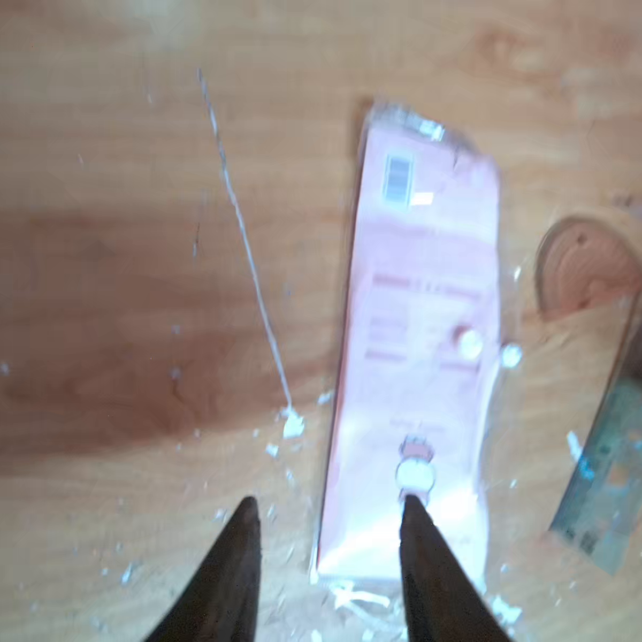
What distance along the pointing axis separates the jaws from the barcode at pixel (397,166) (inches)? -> 6.0 inches forward.
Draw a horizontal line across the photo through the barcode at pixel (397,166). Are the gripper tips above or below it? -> The gripper tips appear below the barcode at pixel (397,166) in the photo.
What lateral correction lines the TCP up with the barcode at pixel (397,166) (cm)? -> About 4.0 centimetres to the right, I think.
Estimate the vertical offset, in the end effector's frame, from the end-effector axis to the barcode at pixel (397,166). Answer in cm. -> The gripper should go 6.5 centimetres up.
